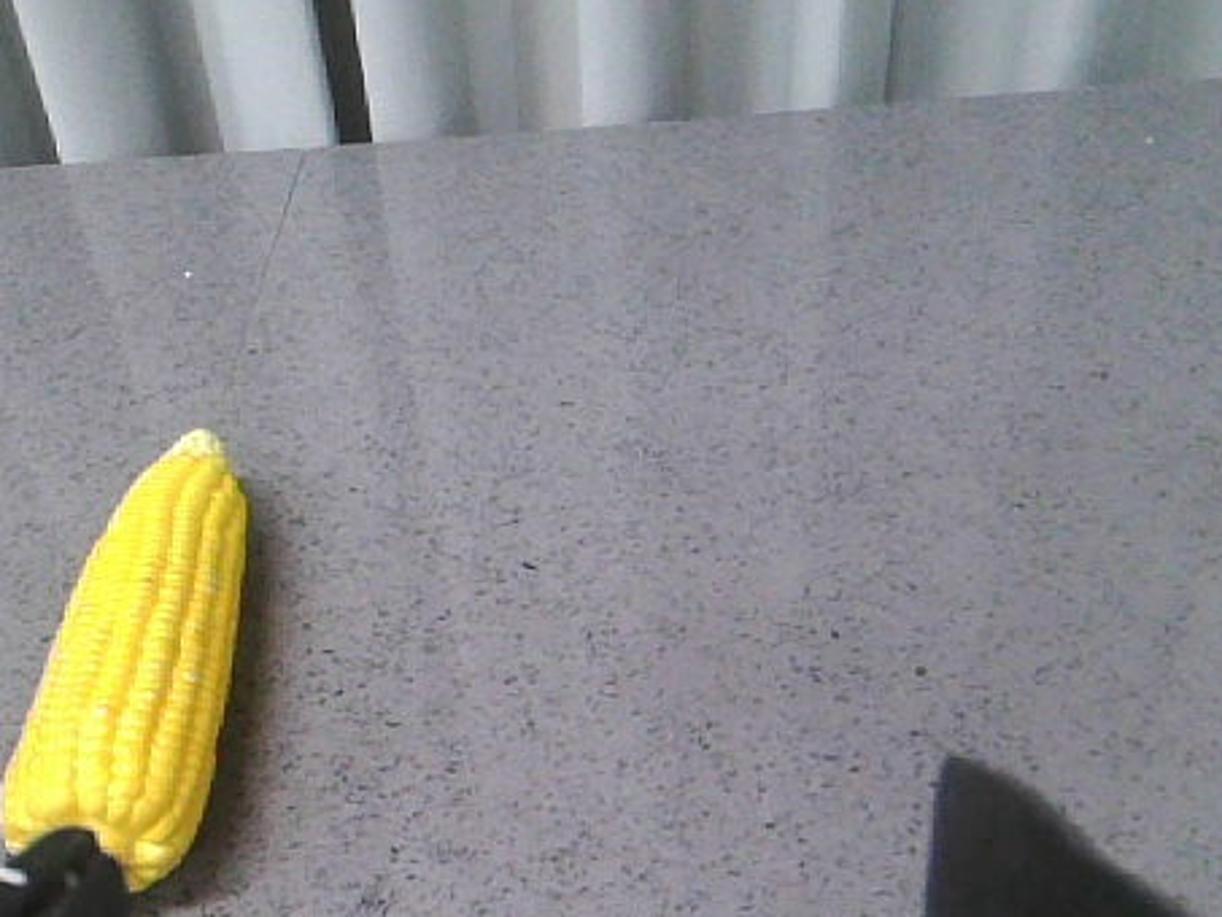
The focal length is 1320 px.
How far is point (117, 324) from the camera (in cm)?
58.5
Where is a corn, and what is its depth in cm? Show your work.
Position in the image: (120, 740)
Opposite edges: (62, 625), (228, 681)
Apparent size = √((228 − 62)² + (681 − 625)²) = 175 px
True size ≈ 4.7 cm
Distance = focal length × true size ÷ apparent size = 1320 × 4.7 ÷ 175 = 35.5 cm
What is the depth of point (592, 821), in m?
0.354
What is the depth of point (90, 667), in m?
0.345
